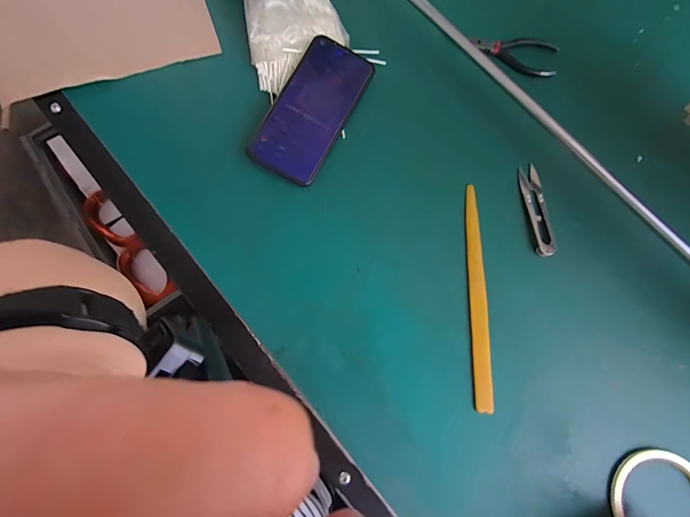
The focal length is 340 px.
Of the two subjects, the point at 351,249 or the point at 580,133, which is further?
the point at 580,133

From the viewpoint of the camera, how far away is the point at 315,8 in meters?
0.396

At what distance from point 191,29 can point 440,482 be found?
27.70 inches

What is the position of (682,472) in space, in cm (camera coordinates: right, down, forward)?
(31.9, 20.3, 32.1)

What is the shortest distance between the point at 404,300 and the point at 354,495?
0.599 ft

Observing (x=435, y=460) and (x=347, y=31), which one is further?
(x=347, y=31)

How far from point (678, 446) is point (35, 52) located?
2.667ft

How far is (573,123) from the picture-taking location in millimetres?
416

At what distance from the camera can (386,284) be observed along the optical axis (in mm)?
347

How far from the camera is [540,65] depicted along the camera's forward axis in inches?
15.90

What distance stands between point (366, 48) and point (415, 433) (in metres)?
0.423

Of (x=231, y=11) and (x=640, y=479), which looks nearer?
(x=640, y=479)

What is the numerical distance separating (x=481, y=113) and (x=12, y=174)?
5.536ft

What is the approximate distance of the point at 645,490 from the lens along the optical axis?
0.322 metres

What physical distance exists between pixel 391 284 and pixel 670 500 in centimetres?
33.3

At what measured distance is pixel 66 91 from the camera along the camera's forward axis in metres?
0.379

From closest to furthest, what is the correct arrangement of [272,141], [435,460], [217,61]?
[435,460], [272,141], [217,61]

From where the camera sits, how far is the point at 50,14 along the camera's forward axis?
16.32 inches

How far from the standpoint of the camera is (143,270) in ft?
2.916

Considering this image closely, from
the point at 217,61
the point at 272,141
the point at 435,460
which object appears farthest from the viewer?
the point at 217,61

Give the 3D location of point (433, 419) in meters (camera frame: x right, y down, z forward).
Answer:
(0.086, 0.157, 0.330)

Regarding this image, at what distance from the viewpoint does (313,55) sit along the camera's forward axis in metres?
0.372

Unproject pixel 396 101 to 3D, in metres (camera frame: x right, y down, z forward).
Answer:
(0.060, -0.183, 0.395)
